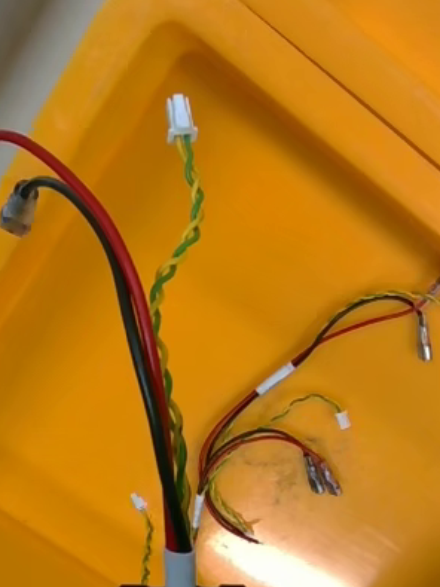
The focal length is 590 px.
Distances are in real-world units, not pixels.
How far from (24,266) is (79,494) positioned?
134 mm

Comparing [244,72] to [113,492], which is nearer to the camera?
[244,72]

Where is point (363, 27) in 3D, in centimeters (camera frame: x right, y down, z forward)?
(5.6, -10.4, 23.6)

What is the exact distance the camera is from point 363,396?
287mm

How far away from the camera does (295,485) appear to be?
0.31 metres

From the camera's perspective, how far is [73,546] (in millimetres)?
332

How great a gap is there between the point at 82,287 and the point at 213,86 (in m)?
0.11

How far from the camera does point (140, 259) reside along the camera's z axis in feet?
0.90

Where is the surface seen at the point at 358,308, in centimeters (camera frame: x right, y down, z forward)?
(6.3, 0.7, 27.2)

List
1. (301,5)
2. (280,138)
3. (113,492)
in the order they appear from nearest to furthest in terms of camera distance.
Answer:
(301,5) < (280,138) < (113,492)

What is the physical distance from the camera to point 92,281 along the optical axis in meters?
0.28

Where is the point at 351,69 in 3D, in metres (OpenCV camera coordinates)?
(0.040, -0.068, 0.182)

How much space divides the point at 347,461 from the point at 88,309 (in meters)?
0.15

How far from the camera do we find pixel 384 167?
191mm

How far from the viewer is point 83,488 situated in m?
0.32

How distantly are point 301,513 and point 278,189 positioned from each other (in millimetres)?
173

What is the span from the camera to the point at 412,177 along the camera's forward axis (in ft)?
0.63

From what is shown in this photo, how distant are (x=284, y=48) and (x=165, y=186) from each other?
9.5cm

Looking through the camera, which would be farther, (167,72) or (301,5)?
(167,72)

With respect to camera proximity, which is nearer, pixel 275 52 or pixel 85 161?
pixel 275 52

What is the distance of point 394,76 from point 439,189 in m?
0.04

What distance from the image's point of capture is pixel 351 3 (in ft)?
0.77

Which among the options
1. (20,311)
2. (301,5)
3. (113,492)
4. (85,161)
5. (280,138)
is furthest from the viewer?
(113,492)
